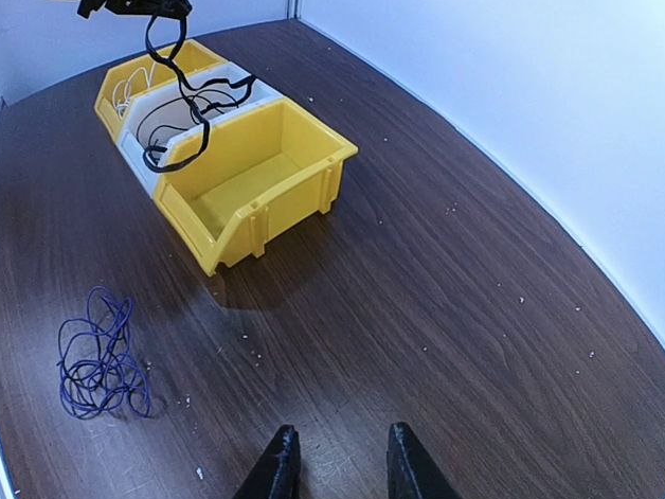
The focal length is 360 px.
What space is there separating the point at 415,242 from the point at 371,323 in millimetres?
113

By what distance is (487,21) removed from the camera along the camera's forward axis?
41.8 centimetres

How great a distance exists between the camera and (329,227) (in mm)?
384

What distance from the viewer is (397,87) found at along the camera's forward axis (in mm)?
587

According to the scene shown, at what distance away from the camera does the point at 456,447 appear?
26.3 centimetres

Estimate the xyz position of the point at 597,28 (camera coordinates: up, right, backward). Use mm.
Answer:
(269, 320, -294)

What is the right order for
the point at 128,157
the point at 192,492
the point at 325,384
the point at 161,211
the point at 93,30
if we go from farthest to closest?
the point at 93,30 → the point at 128,157 → the point at 161,211 → the point at 325,384 → the point at 192,492

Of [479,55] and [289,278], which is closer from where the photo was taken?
[289,278]

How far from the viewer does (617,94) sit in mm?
314

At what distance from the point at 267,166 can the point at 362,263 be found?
0.167m

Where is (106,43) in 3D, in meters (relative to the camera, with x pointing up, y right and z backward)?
(0.422, -0.468, -0.556)

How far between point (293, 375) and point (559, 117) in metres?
0.459

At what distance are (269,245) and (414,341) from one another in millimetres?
171

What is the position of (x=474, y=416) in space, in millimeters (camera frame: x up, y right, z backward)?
(-150, 127, -280)

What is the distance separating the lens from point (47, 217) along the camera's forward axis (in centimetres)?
34.2

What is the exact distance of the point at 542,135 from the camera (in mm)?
435

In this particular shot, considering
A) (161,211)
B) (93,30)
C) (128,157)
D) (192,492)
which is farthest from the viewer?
(93,30)

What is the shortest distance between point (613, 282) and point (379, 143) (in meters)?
0.398

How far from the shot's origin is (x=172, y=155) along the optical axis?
323 millimetres

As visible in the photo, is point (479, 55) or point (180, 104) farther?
point (479, 55)

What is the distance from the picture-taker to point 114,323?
11.36 inches

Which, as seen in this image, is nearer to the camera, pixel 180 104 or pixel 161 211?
pixel 161 211

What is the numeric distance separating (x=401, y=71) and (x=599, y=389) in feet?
1.966
